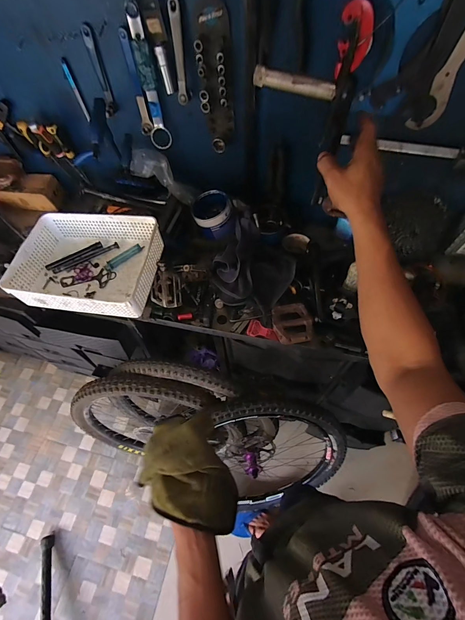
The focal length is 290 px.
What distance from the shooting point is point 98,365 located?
1.309 m

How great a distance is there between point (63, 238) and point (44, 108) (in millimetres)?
341

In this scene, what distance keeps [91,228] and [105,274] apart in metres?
0.144

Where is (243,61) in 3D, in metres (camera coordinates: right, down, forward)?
(0.020, -0.492, 0.631)

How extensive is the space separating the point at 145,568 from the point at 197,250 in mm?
1291

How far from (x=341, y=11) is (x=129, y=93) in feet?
1.541

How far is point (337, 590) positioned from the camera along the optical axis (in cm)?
22.0

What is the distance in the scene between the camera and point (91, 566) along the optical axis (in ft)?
3.709

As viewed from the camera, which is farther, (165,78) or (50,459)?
(50,459)

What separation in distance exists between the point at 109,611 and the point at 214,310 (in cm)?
127.5

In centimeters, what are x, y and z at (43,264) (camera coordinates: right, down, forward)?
(-49.6, -11.3, 76.0)

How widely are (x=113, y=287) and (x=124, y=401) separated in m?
0.657

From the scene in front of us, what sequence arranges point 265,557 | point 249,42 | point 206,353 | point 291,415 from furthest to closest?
point 206,353 > point 291,415 > point 249,42 > point 265,557

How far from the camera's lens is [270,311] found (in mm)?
742

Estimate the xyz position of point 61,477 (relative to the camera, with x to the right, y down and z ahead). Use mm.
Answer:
(-817, 804, 1299)

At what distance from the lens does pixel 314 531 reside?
351 millimetres

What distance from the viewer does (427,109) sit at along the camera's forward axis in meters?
0.631

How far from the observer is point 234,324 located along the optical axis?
748 mm

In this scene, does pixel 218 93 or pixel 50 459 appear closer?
pixel 218 93

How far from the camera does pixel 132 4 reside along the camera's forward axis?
0.591m

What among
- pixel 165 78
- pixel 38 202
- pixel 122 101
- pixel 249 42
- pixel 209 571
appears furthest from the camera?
pixel 38 202

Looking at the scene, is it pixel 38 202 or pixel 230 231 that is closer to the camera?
pixel 230 231

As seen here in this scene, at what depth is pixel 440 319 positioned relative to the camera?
745mm
